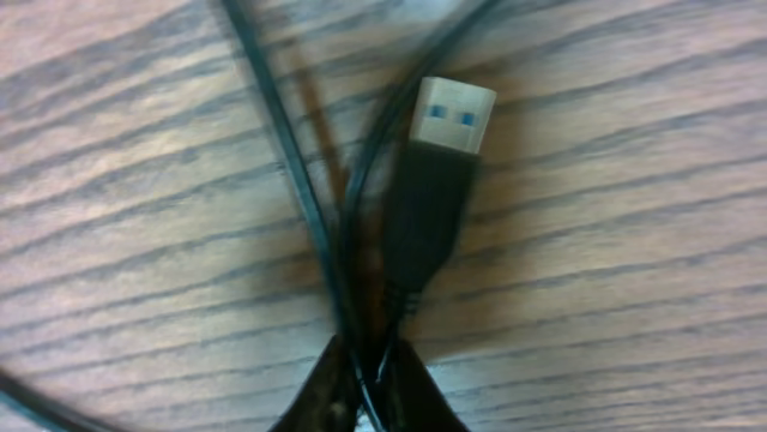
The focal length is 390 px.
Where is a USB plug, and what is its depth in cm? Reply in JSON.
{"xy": [438, 162], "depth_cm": 7.7}
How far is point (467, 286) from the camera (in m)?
0.091
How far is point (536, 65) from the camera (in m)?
0.076
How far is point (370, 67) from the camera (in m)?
0.078
